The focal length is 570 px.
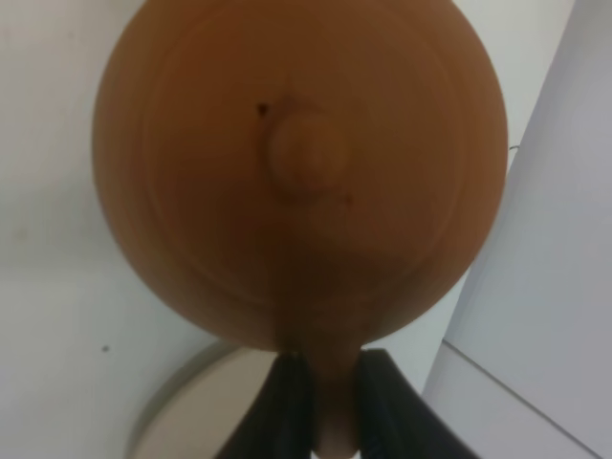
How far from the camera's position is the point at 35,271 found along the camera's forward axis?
186 mm

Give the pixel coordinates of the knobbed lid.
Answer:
(306, 154)

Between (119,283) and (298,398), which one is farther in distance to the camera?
(119,283)

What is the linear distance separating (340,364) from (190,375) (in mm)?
171

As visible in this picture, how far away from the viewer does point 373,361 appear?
108mm

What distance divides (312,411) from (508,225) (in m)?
0.381

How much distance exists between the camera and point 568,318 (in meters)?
0.431

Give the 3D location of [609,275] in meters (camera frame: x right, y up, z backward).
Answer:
(0.210, -0.029, -0.401)

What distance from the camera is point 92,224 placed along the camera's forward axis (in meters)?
0.193

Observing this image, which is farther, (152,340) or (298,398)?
(152,340)

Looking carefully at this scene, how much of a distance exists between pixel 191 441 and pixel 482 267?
0.956 feet

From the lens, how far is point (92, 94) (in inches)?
6.77

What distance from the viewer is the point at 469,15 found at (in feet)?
0.953

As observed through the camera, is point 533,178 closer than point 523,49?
No

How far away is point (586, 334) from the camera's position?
1.384 ft

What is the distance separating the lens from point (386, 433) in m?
0.085

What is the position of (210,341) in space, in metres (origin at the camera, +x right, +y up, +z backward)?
(-0.043, -0.050, -0.264)

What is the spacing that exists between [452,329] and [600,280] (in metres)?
0.141
